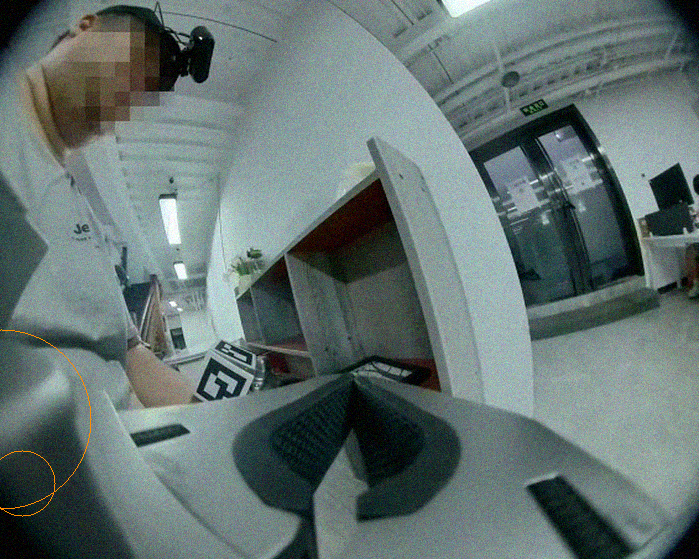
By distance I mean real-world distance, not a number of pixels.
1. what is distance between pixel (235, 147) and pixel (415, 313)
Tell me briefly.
Pixel (235, 147) and pixel (415, 313) are 1672 millimetres apart.
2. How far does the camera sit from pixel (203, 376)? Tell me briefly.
Pixel (203, 376) lies at roughly 172 millimetres from the camera.
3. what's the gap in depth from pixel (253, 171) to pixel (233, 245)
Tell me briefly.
The extra depth of pixel (233, 245) over pixel (253, 171) is 408 millimetres.
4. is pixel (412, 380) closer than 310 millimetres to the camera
Yep
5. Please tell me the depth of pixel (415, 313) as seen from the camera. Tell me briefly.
The distance between the lens and pixel (415, 313) is 313 millimetres.
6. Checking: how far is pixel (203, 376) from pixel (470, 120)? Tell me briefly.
From pixel (203, 376) to pixel (470, 120) it is 2840 millimetres.
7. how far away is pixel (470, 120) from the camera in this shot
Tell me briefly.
The depth of pixel (470, 120) is 1519 millimetres.
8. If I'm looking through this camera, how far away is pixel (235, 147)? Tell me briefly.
Pixel (235, 147) has a depth from the camera of 1136 millimetres.
